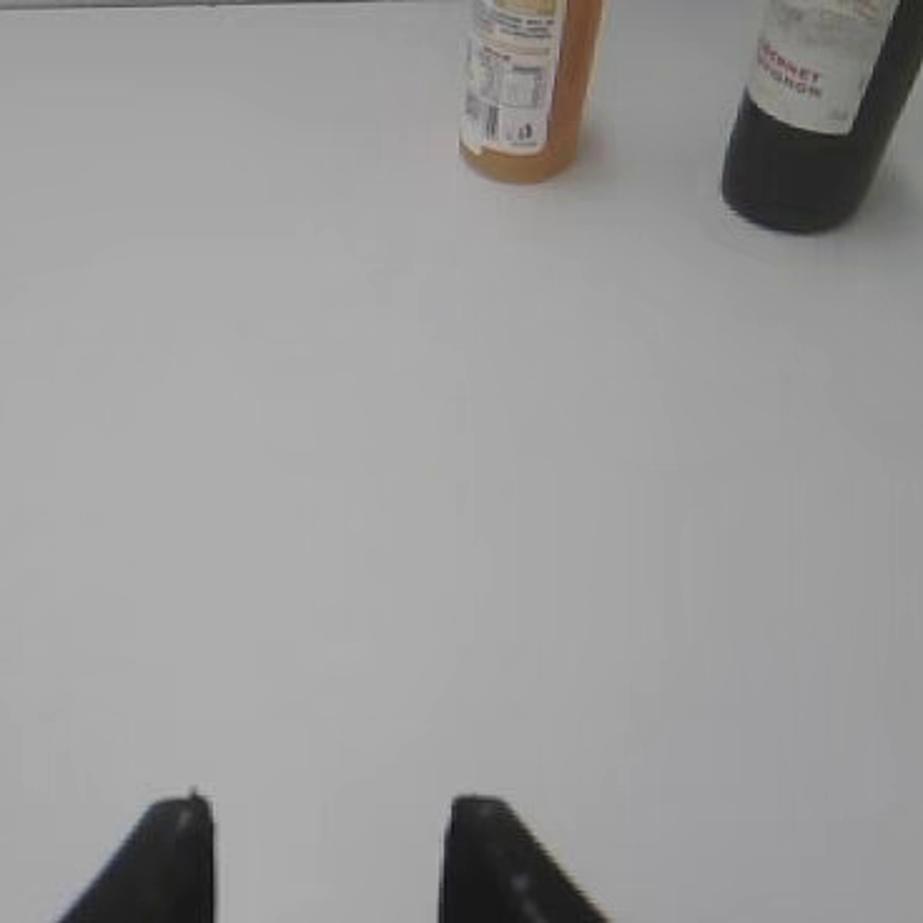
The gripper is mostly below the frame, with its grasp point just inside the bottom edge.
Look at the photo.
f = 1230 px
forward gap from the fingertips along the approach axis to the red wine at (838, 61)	15 inches
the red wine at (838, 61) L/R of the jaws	right
